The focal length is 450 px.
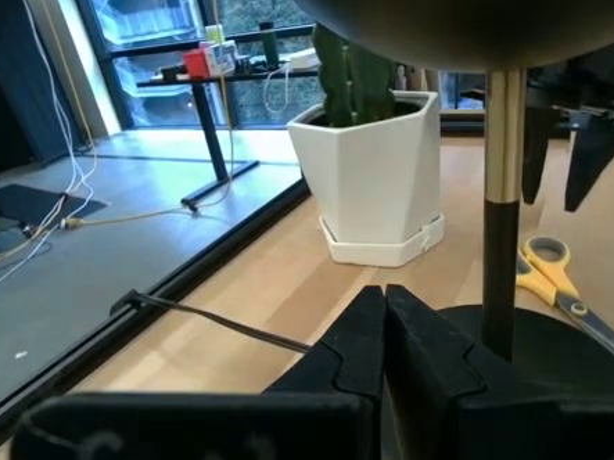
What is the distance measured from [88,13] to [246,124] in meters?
1.825

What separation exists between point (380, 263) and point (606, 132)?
22.1 centimetres

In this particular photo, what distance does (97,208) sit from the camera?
3.250m

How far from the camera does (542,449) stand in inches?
1.40

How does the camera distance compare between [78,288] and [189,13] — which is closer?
[78,288]

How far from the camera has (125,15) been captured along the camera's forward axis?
4.132 metres

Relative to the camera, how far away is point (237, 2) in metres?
3.463

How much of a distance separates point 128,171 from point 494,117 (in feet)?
13.371

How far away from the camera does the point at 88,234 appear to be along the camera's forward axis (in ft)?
9.533

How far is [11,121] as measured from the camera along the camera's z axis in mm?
4064

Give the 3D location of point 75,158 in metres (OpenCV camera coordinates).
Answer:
(-2.225, -0.691, 4.500)

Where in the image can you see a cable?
[221,320]

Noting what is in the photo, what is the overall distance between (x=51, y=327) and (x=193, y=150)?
94.90 inches

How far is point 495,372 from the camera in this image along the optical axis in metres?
0.063

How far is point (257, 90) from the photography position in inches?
149.14

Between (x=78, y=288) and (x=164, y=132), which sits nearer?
(x=78, y=288)

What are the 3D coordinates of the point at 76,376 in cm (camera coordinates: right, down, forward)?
(-17.3, 11.0, 35.1)

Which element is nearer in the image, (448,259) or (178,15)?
(448,259)
